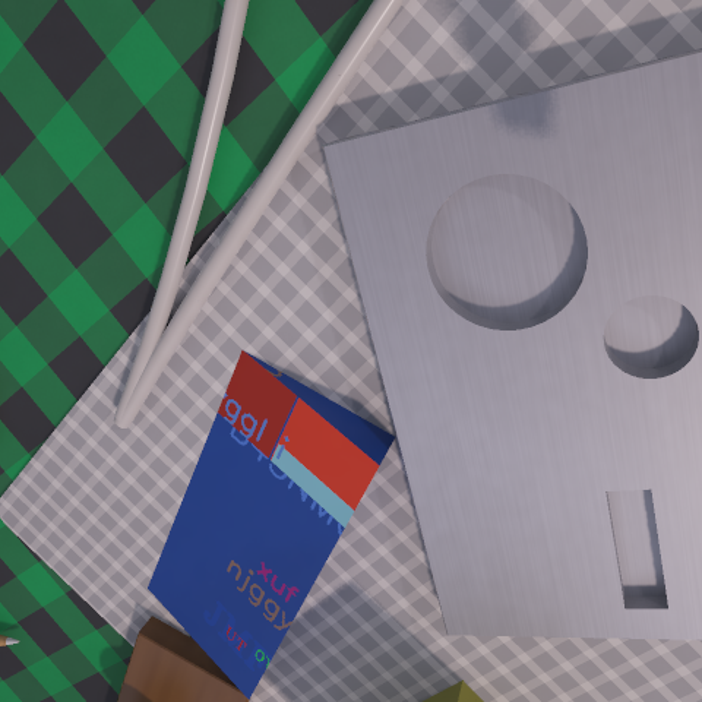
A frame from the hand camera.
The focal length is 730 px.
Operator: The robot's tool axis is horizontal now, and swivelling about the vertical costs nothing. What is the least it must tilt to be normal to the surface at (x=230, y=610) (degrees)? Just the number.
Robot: 72
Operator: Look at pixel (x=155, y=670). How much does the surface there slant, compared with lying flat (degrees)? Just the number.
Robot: 0
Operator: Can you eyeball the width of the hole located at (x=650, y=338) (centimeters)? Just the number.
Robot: 2
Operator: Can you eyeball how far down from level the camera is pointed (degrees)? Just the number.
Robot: 61
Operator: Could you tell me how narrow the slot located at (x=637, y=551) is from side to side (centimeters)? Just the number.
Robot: 1
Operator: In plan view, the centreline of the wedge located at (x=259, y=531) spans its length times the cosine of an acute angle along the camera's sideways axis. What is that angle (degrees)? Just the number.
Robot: 66
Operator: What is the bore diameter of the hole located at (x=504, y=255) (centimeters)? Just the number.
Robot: 4
